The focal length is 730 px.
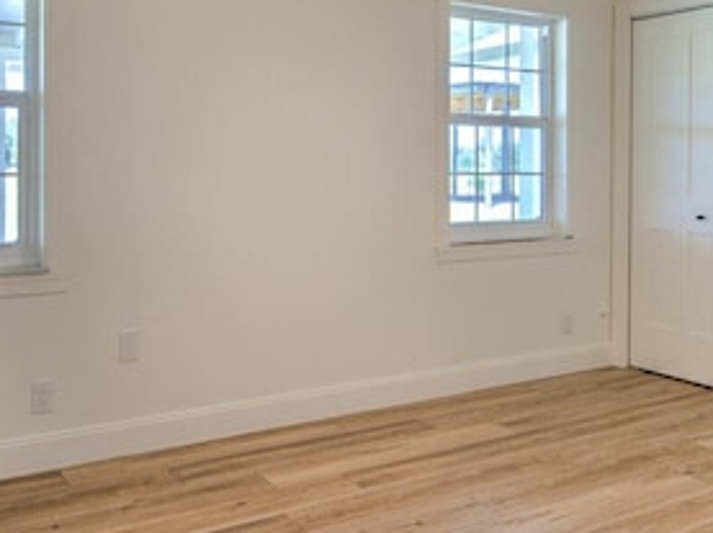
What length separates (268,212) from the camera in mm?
3340

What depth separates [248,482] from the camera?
287 cm

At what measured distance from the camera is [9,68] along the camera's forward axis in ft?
8.78

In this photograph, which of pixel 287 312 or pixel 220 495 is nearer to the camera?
pixel 220 495

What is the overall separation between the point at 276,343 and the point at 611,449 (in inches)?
59.8

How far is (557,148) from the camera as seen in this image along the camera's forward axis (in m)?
4.49

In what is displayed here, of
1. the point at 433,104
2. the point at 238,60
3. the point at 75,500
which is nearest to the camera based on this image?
the point at 75,500

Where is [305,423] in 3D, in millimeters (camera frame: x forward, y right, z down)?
(3526, -268, 724)

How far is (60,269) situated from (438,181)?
200 cm

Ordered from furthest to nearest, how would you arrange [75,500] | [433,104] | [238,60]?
1. [433,104]
2. [238,60]
3. [75,500]

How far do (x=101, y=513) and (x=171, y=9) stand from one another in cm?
200

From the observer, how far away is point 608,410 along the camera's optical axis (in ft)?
12.9

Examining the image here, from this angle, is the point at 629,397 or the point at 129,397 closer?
the point at 129,397

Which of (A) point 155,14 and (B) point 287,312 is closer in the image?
(A) point 155,14

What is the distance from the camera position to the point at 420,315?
3922mm

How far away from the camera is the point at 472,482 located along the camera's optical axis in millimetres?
2987

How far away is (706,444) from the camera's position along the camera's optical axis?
353 cm

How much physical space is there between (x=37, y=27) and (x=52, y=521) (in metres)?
1.84

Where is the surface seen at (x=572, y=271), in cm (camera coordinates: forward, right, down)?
(455, 125, 0)

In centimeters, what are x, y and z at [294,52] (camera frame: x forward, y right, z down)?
(333, -30, -102)

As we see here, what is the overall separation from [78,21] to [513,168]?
8.67 ft

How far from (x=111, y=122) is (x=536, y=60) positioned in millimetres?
2691

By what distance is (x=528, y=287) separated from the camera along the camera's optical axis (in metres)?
4.36
